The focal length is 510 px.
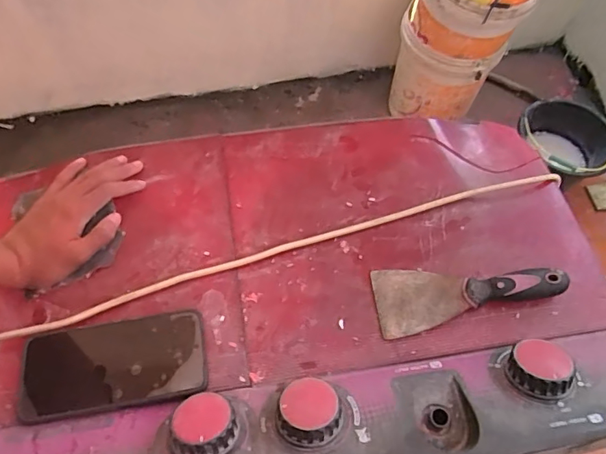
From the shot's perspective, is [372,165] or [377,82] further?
[377,82]

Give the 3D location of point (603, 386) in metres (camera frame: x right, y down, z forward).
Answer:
(0.272, 0.145, 0.461)

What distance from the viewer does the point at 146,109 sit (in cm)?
185.6

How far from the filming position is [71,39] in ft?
5.06

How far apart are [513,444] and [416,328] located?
5.31 inches

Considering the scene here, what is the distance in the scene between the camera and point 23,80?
1643mm

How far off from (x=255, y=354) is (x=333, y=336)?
7.9 centimetres

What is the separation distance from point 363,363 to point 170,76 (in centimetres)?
151.8

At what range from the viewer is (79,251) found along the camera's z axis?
0.52 m

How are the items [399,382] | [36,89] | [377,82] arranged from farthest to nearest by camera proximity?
[377,82], [36,89], [399,382]

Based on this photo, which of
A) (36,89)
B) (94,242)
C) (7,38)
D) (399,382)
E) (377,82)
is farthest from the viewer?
(377,82)

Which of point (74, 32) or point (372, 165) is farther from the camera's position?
point (74, 32)

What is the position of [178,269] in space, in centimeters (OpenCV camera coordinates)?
(-13.1, 4.4, 53.2)

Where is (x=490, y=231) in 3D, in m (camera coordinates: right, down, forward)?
(0.210, 0.005, 0.571)

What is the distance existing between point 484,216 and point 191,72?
1.42 metres

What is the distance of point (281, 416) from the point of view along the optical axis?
42.2cm

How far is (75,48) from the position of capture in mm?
1574

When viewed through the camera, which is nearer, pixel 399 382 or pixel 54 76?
pixel 399 382

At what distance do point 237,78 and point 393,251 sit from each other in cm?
145.8

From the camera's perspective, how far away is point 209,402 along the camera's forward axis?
43.1 cm

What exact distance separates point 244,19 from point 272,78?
0.27 metres

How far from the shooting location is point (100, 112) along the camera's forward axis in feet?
5.90

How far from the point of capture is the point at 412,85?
1.65 m
